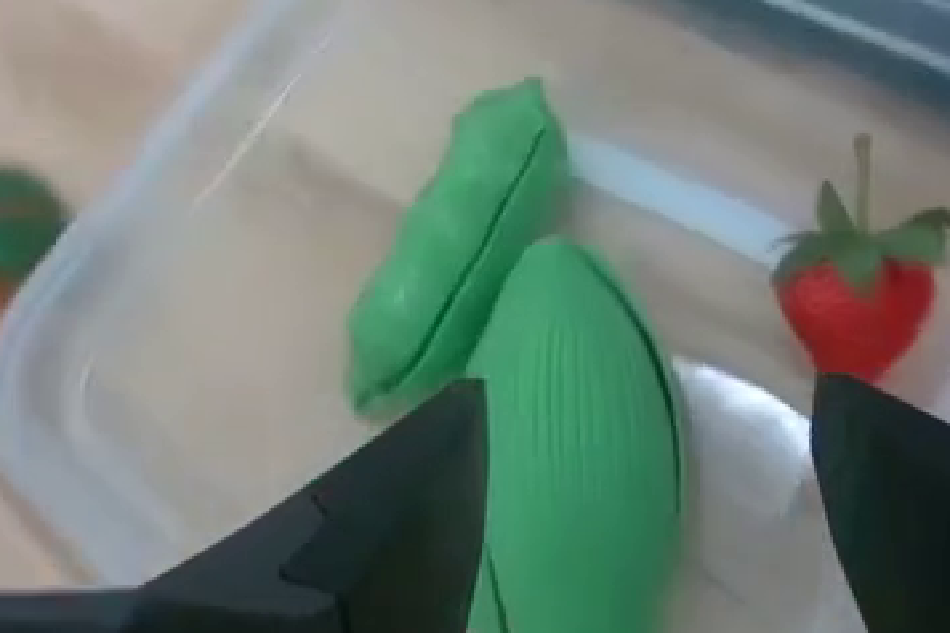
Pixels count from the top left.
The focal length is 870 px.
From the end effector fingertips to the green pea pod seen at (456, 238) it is 10.4 centimeters.
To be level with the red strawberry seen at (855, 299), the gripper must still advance 6.3 centimeters.
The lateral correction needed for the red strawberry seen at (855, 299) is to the right.
